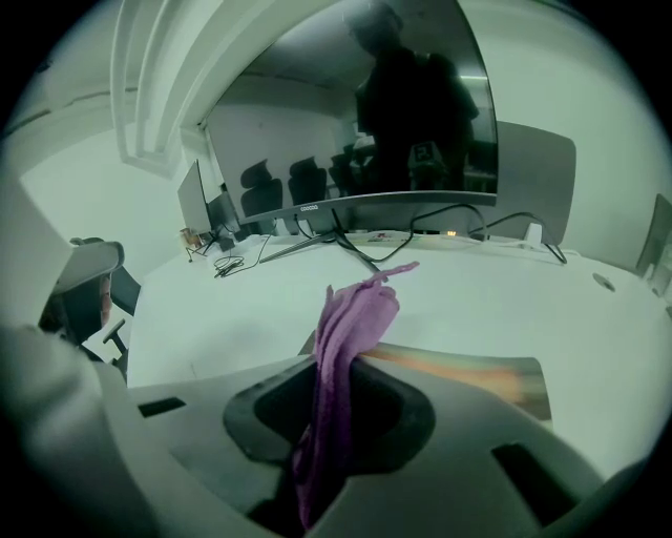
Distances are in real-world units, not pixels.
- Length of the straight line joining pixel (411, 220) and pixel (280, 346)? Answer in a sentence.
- Pixel (411, 220) and pixel (280, 346) sit about 36.4 centimetres from each other.
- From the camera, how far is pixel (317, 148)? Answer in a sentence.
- Measured from the camera, pixel (317, 148) is 22.1 centimetres away.
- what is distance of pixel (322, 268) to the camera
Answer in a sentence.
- Measured from the camera, pixel (322, 268) is 30.4 centimetres away.
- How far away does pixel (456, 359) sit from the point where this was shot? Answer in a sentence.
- The z-distance from the camera to pixel (456, 359) is 10.8 centimetres.
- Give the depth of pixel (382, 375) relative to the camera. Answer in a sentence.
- Along the camera's viewing axis, pixel (382, 375) is 7.0 centimetres out.
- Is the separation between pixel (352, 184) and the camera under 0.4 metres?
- Yes.
